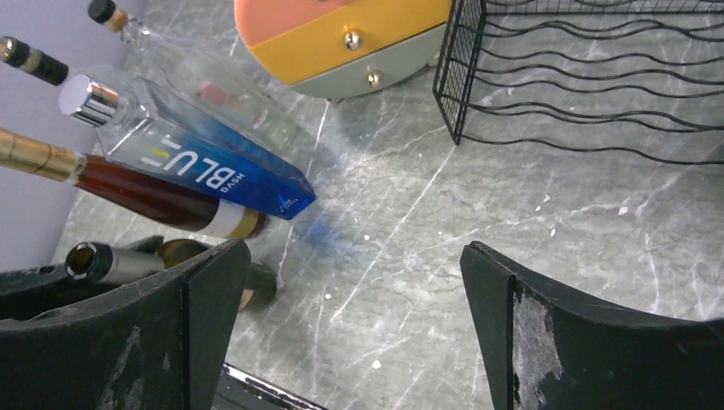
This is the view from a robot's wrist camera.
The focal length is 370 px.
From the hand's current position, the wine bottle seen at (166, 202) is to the left.
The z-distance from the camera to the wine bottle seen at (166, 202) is 0.406 m.
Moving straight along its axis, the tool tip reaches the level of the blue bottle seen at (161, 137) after 0.156 m.
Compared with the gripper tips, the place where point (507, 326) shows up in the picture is lower.
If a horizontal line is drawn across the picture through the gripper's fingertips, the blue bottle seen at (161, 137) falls above it.
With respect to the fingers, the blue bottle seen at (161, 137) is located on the left.
